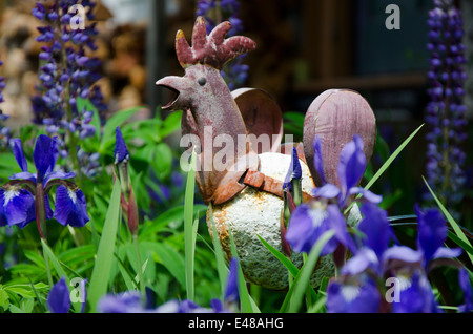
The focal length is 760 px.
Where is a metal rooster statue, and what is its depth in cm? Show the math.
Location: (251, 160)
Edges: (201, 17), (312, 284)
Size in the image = √((312 − 201)² + (284 − 17)²) = 289 px
Real size ≈ 38.1 cm
Depth = focal length × real size ÷ size in the image = 760 × 38.1 ÷ 289 = 100.2 cm
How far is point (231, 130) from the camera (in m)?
1.005
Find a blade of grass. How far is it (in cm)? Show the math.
Location: (189, 228)
Edges: (188, 298), (192, 151)
Size in the image = √((192 − 188)² + (298 − 151)²) = 147 px
Real size ≈ 16.5 cm
Depth = focal length × real size ÷ size in the image = 760 × 16.5 ÷ 147 = 85.3 cm
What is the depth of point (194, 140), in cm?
100.6
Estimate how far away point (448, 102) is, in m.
1.425
